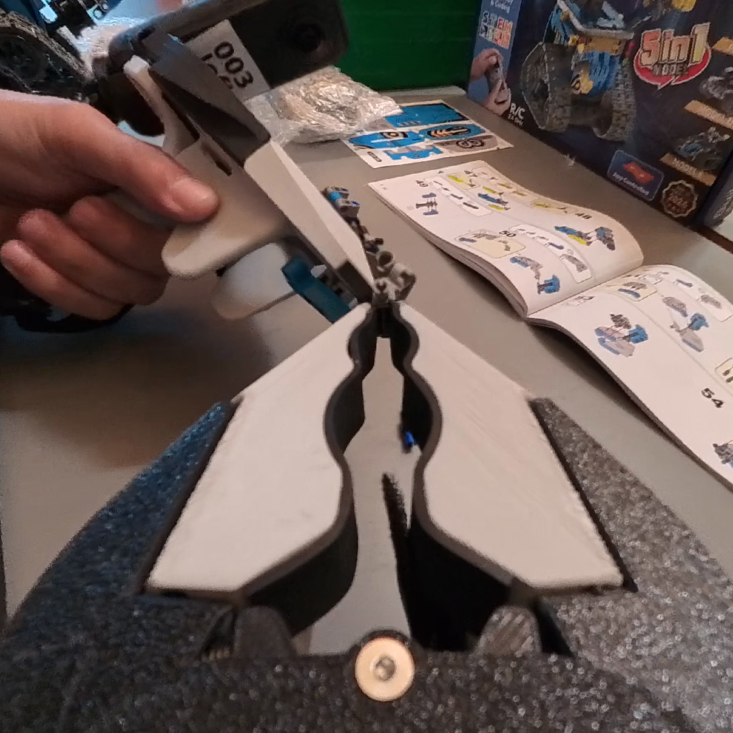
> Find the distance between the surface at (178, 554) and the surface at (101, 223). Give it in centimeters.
The distance is about 17.0 centimeters.
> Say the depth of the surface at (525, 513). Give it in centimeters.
7.2 centimeters, roughly.
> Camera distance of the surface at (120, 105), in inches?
9.1 inches.
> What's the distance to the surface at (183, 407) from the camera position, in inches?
It's 9.2 inches away.
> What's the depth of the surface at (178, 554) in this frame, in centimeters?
About 6.9 centimeters from the camera.
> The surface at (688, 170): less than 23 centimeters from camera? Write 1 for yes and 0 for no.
0
